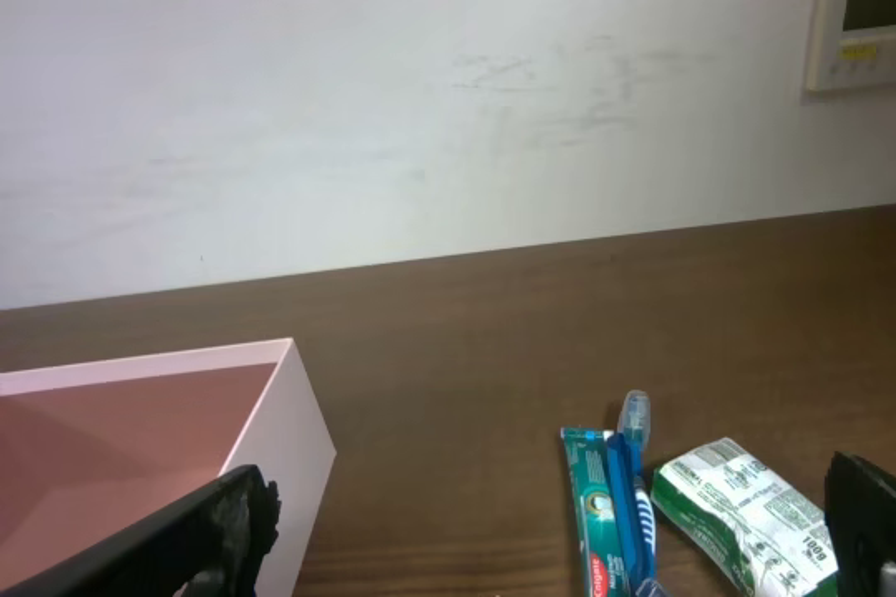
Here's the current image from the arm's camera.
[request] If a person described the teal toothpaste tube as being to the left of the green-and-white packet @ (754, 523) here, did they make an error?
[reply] no
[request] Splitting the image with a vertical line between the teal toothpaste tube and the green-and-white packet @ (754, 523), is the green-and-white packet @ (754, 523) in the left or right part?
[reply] right
